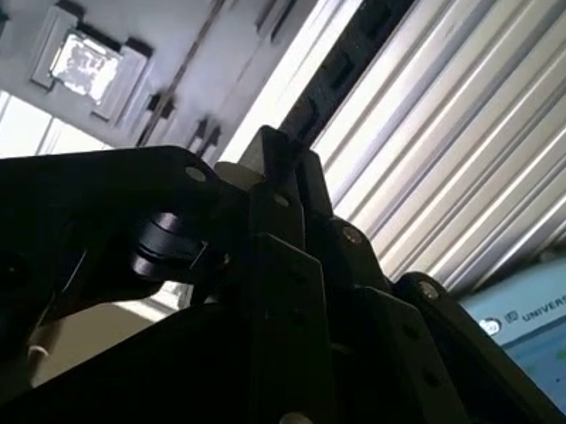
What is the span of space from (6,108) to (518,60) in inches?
13.44

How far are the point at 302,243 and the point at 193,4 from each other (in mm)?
265

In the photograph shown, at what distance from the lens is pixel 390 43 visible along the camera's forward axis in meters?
0.353

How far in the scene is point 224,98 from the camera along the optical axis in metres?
0.362

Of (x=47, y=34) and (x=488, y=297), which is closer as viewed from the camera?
(x=47, y=34)

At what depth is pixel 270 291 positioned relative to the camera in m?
0.085

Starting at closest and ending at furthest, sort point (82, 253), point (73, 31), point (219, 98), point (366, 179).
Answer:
point (82, 253), point (73, 31), point (219, 98), point (366, 179)

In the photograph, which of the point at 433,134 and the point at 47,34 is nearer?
the point at 47,34

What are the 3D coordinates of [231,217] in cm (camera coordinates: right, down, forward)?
(-1.0, 0.1, 11.1)

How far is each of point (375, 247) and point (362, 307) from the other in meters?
0.339

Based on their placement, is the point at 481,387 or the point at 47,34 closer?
the point at 481,387

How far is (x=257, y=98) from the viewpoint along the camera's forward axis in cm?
36.6

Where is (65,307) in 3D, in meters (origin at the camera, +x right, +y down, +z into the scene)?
(-0.035, 0.015, 0.091)

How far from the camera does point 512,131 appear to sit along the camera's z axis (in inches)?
15.12

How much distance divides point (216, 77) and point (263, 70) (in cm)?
3.0

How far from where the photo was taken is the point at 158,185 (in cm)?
10.0

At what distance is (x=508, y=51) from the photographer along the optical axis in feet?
1.169

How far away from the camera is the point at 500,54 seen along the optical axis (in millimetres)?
357

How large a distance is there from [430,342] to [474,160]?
327 mm

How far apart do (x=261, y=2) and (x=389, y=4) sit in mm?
210

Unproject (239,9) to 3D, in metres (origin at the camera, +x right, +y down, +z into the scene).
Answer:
(-0.027, -0.123, 0.332)

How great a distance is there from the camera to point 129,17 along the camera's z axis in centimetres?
33.5

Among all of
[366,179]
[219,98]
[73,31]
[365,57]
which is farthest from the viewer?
[366,179]
